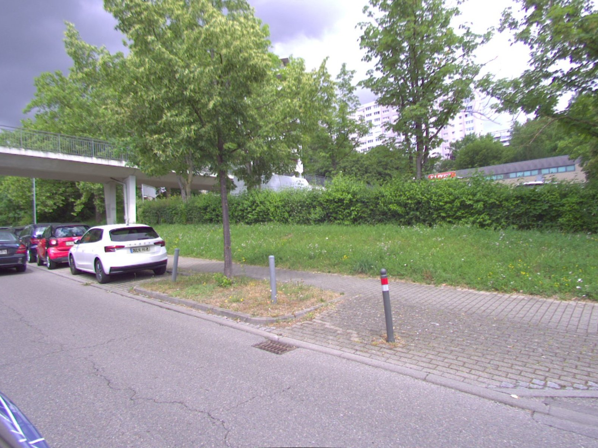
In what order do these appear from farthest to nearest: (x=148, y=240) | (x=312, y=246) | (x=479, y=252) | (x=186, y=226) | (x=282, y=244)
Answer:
(x=186, y=226) → (x=282, y=244) → (x=312, y=246) → (x=148, y=240) → (x=479, y=252)

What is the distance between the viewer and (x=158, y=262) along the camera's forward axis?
9979 mm

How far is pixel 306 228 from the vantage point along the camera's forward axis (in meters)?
13.8

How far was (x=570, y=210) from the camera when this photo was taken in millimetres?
9136

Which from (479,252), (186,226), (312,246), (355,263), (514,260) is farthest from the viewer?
(186,226)

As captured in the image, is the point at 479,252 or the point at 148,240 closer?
the point at 479,252

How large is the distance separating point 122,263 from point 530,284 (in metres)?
8.95

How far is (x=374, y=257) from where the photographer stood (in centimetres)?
920

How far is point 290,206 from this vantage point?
49.4 ft

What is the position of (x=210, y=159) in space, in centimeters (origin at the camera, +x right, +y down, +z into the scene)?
(-169, -119, 716)

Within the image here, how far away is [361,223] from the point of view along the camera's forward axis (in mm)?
13090

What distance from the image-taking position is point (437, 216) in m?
11.2

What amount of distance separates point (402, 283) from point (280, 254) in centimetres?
453

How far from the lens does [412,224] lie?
39.3 ft

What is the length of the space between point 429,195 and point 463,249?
9.25 ft

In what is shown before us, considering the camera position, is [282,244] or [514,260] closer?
[514,260]

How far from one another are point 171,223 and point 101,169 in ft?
29.5

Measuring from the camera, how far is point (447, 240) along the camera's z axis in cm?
962

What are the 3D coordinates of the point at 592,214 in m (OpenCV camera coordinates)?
(7.03, -0.23, 8.88)

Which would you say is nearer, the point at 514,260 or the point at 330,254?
the point at 514,260

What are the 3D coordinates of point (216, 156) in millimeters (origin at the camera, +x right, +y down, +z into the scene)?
(-1808, -1434, 8222)

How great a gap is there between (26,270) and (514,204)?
1486 cm

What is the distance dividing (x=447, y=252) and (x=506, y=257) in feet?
4.19
